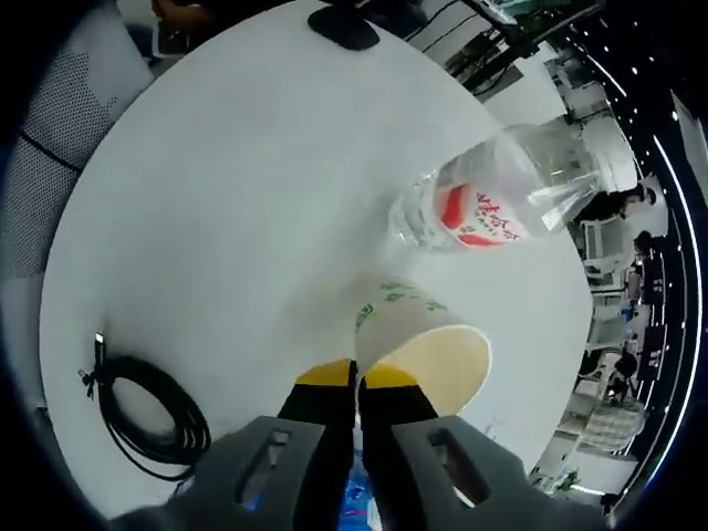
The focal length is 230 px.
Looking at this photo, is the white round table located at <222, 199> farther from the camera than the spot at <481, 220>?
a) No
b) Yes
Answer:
b)
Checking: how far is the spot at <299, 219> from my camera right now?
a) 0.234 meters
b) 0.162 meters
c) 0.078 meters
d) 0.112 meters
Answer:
b)
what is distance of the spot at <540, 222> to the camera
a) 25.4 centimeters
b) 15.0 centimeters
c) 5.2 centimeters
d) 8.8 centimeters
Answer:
d)
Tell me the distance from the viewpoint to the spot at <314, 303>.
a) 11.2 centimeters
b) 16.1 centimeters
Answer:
b)
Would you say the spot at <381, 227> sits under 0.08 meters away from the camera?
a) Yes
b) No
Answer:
b)
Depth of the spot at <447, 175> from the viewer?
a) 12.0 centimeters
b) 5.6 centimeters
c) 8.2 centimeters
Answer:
a)
